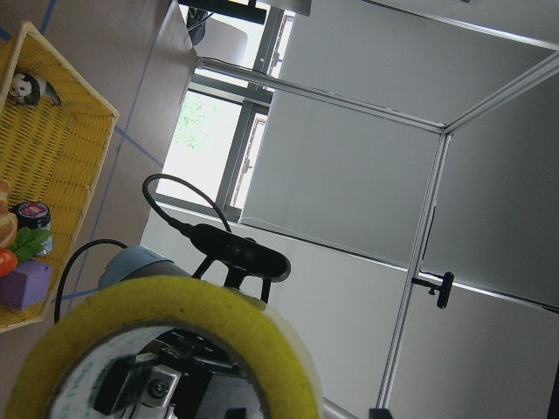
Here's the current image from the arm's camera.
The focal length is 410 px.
### is point (x=71, y=367) further away than 61 mm from cam
yes

### depth of point (x=370, y=219) relative to point (x=224, y=252), how much more
2243 mm

### Find which of point (x=22, y=14) and point (x=95, y=255) lies farther from the camera.
point (x=95, y=255)

### Is point (x=89, y=137) less than 340 mm away from where the picture was taken?
no

